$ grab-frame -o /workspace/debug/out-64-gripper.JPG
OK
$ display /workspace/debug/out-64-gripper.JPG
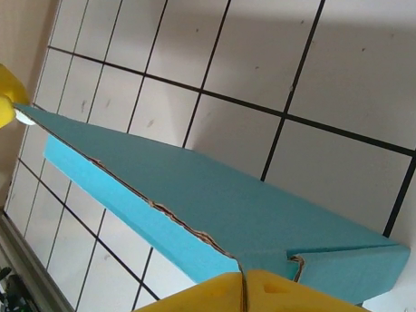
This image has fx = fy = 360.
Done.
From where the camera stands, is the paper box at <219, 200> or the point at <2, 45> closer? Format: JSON {"result": "paper box at <219, 200>"}
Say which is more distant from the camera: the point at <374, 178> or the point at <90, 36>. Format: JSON {"result": "point at <90, 36>"}
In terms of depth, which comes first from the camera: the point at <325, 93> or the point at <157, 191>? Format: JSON {"result": "point at <157, 191>"}
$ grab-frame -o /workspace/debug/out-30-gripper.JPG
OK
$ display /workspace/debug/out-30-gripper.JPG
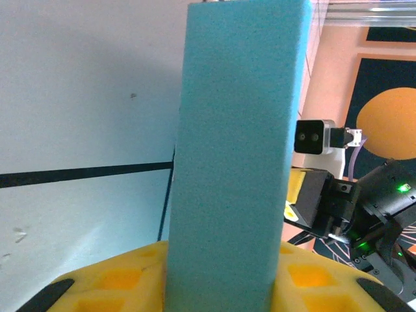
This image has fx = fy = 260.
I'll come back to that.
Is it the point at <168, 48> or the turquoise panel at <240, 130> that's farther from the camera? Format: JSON {"result": "point at <168, 48>"}
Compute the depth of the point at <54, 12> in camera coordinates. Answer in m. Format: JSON {"result_m": 0.070}
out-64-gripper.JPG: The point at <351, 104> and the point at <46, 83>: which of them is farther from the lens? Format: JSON {"result": "point at <46, 83>"}
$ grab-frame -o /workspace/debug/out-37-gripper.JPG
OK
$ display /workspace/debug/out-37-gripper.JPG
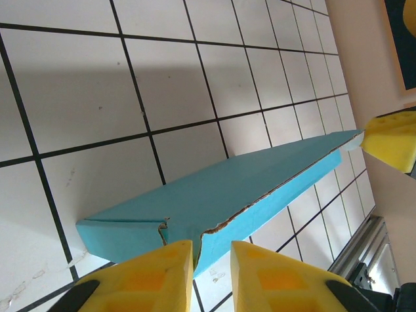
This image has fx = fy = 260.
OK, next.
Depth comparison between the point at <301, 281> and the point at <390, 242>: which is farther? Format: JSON {"result": "point at <390, 242>"}
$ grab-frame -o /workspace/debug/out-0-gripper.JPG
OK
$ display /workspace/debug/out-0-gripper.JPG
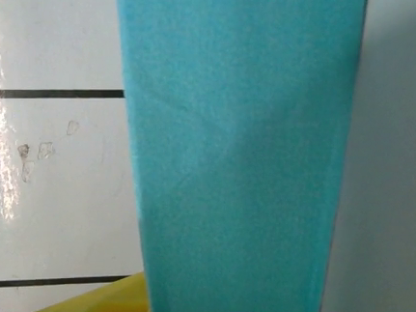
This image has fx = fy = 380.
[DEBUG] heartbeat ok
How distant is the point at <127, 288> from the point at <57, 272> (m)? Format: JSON {"result_m": 0.149}
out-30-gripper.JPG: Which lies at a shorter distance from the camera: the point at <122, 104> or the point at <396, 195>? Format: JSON {"result": "point at <122, 104>"}
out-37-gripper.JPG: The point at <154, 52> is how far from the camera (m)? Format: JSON {"result_m": 0.279}
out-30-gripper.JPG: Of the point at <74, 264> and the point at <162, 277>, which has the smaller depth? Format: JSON {"result": "point at <162, 277>"}
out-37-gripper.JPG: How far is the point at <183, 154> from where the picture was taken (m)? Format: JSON {"result_m": 0.284}
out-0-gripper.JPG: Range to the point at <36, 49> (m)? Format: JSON {"result_m": 0.171}
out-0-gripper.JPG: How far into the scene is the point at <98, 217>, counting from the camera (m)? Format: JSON {"result_m": 0.198}
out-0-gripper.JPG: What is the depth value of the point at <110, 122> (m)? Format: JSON {"result_m": 0.183}
